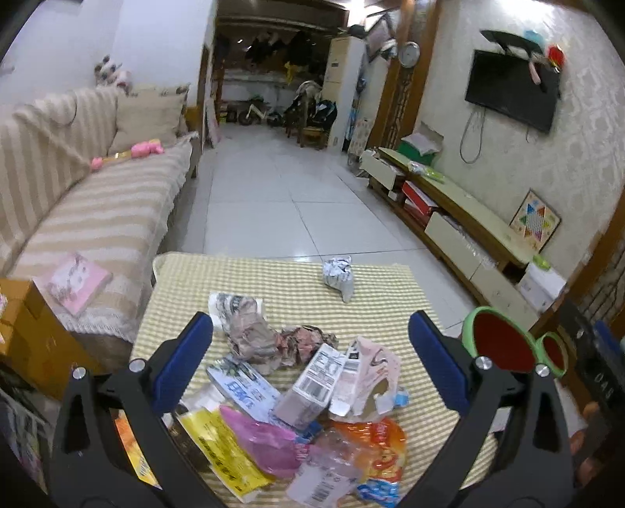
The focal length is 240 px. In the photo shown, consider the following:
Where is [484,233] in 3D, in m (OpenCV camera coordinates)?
(0.937, -0.104, 1.068)

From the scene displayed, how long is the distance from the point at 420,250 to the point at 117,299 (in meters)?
1.590

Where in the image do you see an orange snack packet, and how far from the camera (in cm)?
[382, 445], 19.8 cm

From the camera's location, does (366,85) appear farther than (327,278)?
Yes

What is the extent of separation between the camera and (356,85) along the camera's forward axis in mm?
2573

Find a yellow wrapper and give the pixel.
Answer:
(218,445)

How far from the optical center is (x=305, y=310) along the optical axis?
40.1 centimetres

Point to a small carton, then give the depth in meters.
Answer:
[313,385], 0.220 meters

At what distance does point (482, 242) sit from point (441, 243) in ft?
0.989

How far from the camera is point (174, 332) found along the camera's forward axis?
0.310 meters

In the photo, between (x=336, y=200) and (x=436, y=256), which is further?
(x=336, y=200)

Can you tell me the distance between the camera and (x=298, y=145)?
3025mm

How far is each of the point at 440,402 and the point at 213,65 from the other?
375.1 centimetres

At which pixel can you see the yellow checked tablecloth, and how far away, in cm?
(281, 281), 44.3 cm

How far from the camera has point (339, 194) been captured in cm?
194.7

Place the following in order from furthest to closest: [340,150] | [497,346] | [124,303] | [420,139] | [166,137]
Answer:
[340,150] > [420,139] > [166,137] > [497,346] > [124,303]

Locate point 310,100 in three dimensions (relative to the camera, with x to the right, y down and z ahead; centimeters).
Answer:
(-2.7, -203.1, 274.7)

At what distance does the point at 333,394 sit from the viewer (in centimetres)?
22.0

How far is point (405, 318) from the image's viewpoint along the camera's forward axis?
42.4cm

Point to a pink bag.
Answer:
(265, 440)

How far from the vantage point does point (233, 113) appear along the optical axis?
3.652 meters

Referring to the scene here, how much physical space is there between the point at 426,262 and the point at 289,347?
1.351 meters
